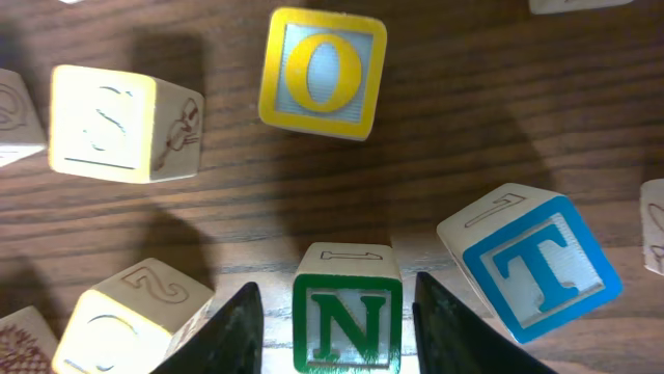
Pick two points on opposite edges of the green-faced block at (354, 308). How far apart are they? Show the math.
True size ~ 2.9 cm
Edges: (293, 308), (400, 308)
Size in pixels = 400 - 293 = 107 px
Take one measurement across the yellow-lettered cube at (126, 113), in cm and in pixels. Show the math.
True size ~ 3.0 cm
Edges: (119, 181), (131, 73)
Size in pixels = sqrt((131 - 119)**2 + (181 - 73)**2) = 109 px
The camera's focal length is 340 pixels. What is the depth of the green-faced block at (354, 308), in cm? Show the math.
Distance = focal length * true size / size in pixels = 340 * 2.9 / 107 = 9.2 cm
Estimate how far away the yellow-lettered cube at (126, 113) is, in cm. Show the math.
Distance = focal length * true size / size in pixels = 340 * 3.0 / 109 = 9.4 cm
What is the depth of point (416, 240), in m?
0.12
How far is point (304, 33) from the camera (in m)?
0.09
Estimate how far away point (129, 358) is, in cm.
9.8
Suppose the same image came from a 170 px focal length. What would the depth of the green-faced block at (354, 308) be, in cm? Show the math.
Distance = focal length * true size / size in pixels = 170 * 2.9 / 107 = 4.6 cm
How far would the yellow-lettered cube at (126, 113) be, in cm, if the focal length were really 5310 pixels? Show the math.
Distance = focal length * true size / size in pixels = 5310 * 3.0 / 109 = 146.1 cm
